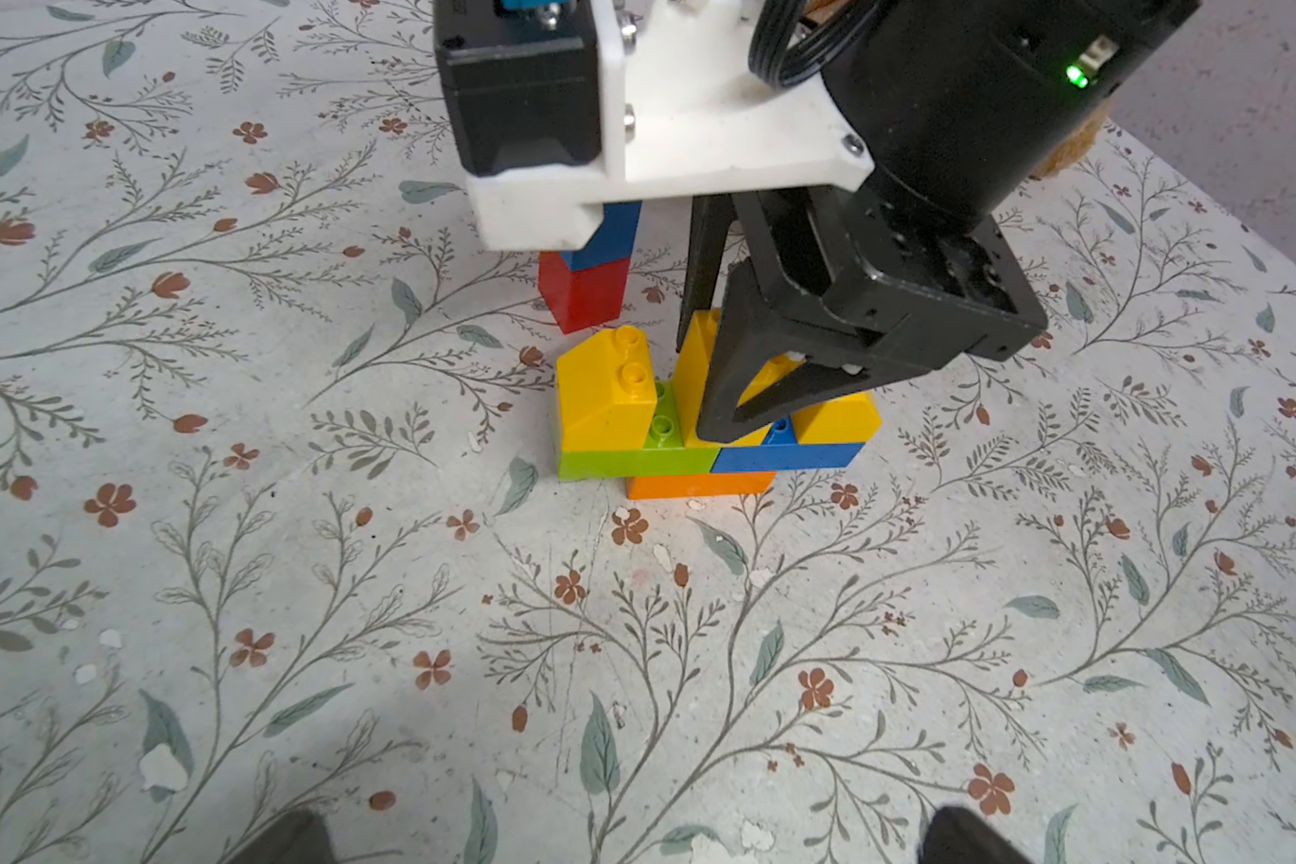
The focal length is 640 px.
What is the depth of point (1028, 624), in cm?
27.3
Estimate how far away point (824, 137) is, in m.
0.15
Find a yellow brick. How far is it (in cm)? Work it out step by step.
Pixel: (602, 371)
Edge pixels: (559, 392), (656, 386)
Size in pixels = sqrt((656 - 559)**2 + (392 - 386)**2) = 97 px
Physical size ~ 3.6 cm
Depth = focal length * physical size / size in pixels = 640 * 3.6 / 97 = 23.8 cm
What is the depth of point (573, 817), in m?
0.21
